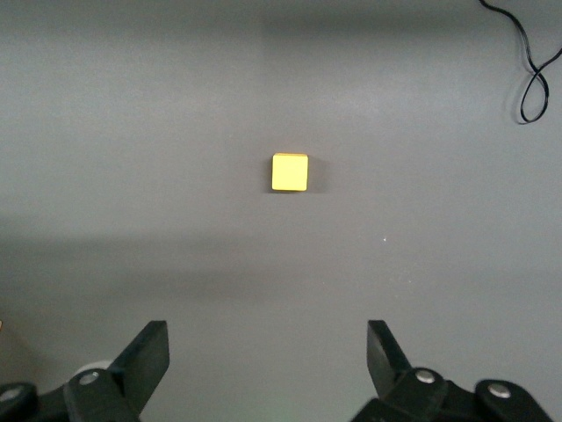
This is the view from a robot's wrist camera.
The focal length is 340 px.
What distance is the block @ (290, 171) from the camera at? Looks like 19.5 in.
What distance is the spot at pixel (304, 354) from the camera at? Looks like 24.1 in.
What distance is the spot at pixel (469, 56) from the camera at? Looks like 19.6 in.
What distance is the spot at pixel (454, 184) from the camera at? Looks like 21.2 in.
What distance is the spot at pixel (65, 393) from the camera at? Looks like 3.9 in.
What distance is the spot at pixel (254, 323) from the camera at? Looks like 23.7 in.
